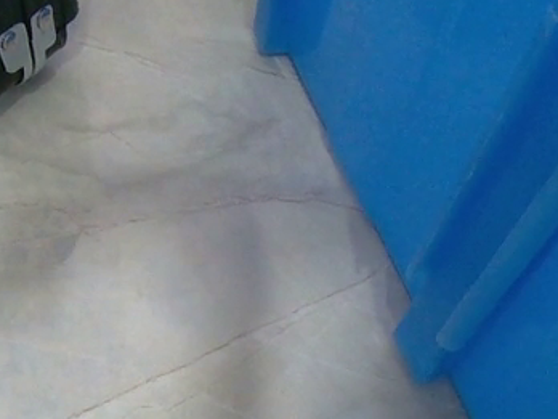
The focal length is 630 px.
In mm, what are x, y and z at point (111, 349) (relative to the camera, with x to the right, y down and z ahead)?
(-42, 35, 158)

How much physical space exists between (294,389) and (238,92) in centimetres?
11.4

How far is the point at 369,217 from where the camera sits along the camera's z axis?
0.196 m

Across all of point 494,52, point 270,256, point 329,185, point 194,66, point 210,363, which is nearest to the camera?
point 494,52

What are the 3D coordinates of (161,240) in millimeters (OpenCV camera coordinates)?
(-34, 9, 182)

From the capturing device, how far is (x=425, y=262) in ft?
0.479

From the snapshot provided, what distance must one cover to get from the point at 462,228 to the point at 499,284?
16 mm

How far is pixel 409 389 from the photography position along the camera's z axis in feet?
0.538

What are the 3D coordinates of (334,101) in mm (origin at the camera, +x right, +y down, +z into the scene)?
(18, -35, 206)

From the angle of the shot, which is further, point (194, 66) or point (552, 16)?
point (194, 66)

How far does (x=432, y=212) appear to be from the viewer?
0.155m

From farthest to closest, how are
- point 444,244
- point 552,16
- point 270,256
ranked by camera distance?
1. point 270,256
2. point 444,244
3. point 552,16

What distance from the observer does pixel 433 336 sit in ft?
0.498

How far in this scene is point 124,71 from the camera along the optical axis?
226 mm

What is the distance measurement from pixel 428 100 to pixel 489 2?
33 millimetres

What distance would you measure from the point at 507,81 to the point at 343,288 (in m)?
0.084

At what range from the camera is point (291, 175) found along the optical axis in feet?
0.677

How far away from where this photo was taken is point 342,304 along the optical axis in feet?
0.583

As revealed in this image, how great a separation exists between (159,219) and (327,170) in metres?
0.059

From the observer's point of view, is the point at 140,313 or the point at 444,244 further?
the point at 140,313

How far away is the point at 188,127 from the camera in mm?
213

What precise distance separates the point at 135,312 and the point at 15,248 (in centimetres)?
3.9
